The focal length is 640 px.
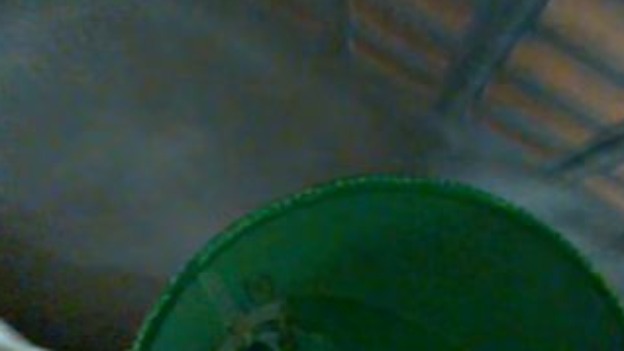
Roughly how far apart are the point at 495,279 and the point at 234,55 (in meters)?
0.131

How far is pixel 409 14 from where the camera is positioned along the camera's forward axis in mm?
131

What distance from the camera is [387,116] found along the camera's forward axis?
0.182m

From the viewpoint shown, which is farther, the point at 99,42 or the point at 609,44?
the point at 99,42

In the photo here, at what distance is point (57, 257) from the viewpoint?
0.191m

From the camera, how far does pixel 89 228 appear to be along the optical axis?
0.625ft

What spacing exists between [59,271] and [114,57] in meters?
0.063

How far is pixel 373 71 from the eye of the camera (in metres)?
0.176

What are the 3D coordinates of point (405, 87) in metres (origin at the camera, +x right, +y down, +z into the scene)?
(0.026, -0.024, 0.174)

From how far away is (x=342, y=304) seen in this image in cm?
7.5

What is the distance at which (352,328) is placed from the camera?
0.075m

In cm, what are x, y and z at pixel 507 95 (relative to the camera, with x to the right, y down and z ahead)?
(4.3, -1.8, 13.8)

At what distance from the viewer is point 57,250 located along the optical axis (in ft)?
0.626

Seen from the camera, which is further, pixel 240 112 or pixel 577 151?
pixel 240 112

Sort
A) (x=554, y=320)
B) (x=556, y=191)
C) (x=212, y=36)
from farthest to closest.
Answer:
(x=212, y=36)
(x=556, y=191)
(x=554, y=320)

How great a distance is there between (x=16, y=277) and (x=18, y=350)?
2.2 centimetres

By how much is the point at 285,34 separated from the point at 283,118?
2.4 cm

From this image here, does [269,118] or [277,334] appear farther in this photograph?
[269,118]

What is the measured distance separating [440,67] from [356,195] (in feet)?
0.265

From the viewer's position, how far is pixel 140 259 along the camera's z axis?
189mm

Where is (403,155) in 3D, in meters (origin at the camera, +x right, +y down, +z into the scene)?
(0.026, -0.006, 0.181)

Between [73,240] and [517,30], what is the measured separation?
13.9cm

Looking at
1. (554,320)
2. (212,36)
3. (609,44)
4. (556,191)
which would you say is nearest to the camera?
(554,320)
